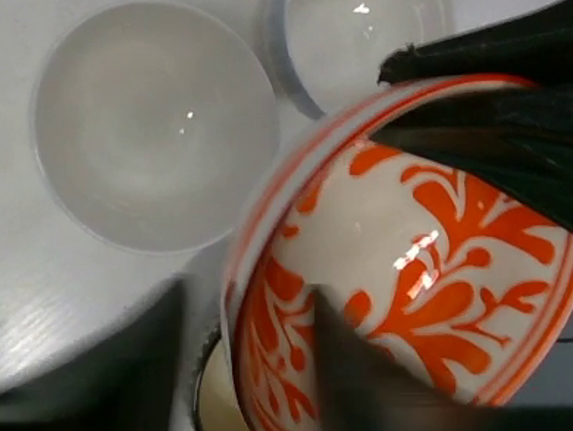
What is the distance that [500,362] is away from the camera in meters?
0.18

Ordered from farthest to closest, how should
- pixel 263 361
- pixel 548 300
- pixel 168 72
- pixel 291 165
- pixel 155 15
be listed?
1. pixel 168 72
2. pixel 155 15
3. pixel 548 300
4. pixel 263 361
5. pixel 291 165

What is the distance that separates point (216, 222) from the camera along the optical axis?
0.950ft

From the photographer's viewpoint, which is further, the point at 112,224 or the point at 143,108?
the point at 143,108

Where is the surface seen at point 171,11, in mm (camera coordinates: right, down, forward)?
(-53, -94, 265)

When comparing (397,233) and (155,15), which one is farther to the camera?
(155,15)

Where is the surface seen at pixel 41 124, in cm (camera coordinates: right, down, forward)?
(-10.5, -3.9, 24.4)

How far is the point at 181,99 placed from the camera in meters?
0.32

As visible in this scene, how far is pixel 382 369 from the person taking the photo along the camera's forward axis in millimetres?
89

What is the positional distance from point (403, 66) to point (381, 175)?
1.38 inches

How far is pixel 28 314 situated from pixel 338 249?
0.667ft

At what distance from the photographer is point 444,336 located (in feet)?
0.62

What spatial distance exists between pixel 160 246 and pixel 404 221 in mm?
134

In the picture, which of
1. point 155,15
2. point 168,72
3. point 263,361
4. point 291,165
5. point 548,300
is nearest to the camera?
point 291,165

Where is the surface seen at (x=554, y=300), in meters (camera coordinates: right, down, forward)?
(0.082, 0.026, 0.177)

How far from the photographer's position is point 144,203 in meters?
0.31

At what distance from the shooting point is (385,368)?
91 mm

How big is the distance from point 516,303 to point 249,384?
9.5 cm

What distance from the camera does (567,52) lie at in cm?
12.7

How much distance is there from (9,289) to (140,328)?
0.23m

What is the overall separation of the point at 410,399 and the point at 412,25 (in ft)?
1.04

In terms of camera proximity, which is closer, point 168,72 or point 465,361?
point 465,361

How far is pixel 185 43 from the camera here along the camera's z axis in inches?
11.26
